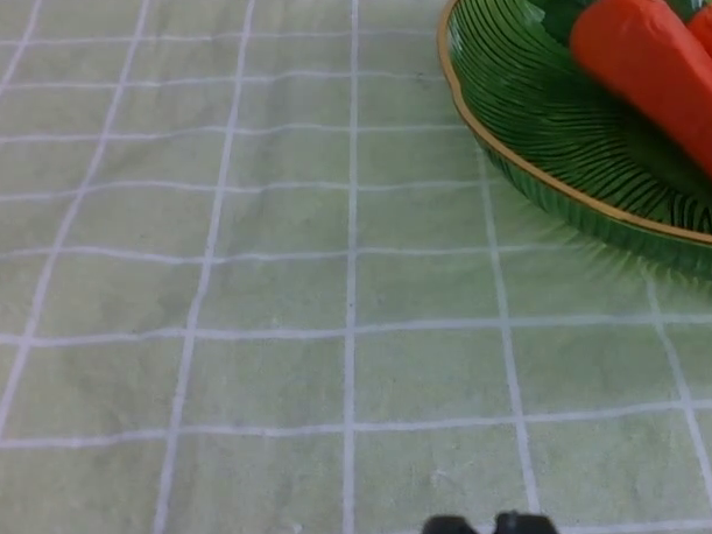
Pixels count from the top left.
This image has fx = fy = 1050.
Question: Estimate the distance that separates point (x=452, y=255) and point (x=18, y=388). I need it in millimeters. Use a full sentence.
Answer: Taking depth into account, point (x=452, y=255) and point (x=18, y=388) are 138 mm apart.

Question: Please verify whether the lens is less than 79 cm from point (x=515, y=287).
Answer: yes

